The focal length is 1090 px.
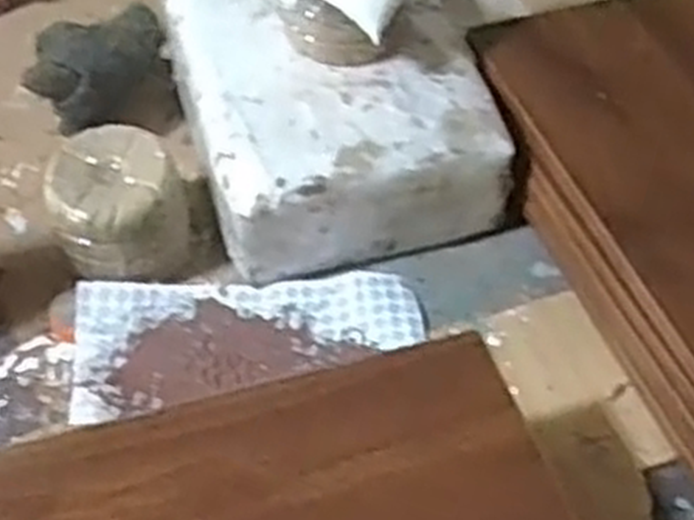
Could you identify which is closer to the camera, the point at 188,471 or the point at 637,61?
the point at 188,471

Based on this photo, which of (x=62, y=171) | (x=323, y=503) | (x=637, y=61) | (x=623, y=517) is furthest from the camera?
(x=637, y=61)

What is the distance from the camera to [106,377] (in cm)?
71.8

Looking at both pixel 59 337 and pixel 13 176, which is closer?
pixel 59 337

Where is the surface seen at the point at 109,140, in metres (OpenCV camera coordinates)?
(-0.162, -0.081, 0.737)

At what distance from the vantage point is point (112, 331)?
737 millimetres

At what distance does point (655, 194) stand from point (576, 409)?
5.87 inches

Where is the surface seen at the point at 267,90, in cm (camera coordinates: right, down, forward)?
(-5.5, -11.8, 75.2)

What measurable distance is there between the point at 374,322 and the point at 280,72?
0.187 m

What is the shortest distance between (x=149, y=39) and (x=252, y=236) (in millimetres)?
221

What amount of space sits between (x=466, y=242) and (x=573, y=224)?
0.328 ft

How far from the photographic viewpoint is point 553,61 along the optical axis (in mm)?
805

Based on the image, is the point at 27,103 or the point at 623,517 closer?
the point at 623,517

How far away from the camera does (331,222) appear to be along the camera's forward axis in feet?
2.395

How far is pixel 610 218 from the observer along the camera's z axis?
69.9cm

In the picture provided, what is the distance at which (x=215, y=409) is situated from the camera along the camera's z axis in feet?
1.814

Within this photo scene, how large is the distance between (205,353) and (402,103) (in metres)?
0.217

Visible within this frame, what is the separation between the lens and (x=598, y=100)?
0.779 meters

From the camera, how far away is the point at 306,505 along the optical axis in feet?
1.676

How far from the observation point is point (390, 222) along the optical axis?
0.763 metres

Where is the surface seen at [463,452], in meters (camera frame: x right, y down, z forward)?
(0.056, 0.092, 0.528)

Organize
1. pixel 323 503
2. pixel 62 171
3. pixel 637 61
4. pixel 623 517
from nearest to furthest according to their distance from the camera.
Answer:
1. pixel 323 503
2. pixel 623 517
3. pixel 62 171
4. pixel 637 61

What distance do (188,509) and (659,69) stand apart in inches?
19.43
